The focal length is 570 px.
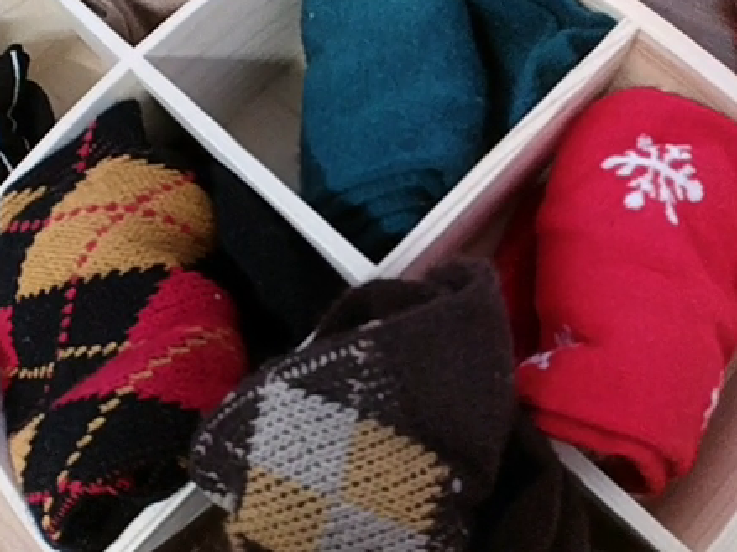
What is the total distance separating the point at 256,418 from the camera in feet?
0.241

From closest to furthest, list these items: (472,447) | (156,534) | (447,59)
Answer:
1. (472,447)
2. (156,534)
3. (447,59)

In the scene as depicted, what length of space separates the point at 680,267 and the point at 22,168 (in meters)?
0.147

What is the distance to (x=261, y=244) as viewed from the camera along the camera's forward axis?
0.114 metres

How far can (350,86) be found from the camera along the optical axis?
0.397 ft

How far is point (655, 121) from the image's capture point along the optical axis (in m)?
0.110

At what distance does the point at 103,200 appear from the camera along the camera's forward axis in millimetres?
111

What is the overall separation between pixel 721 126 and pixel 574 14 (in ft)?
0.140

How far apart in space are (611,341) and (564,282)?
0.015 m

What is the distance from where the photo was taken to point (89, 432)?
0.289 feet

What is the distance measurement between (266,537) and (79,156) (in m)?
0.097

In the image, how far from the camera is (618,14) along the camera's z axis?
0.115 m

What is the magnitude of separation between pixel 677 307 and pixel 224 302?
0.288ft

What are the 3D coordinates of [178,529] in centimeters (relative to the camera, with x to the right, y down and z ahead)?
(-3.9, 5.1, 10.4)

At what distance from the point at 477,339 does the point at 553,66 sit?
0.076m

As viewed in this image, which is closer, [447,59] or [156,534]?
[156,534]

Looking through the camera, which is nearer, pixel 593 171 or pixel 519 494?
pixel 519 494

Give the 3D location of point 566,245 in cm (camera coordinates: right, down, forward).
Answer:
(3.9, -0.6, 10.7)

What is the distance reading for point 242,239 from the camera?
115 mm

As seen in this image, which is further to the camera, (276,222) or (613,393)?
(276,222)

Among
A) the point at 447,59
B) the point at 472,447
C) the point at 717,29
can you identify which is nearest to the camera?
the point at 472,447

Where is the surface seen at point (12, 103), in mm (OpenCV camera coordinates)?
(-113, -54, 151)

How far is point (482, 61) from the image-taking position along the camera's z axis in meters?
0.131
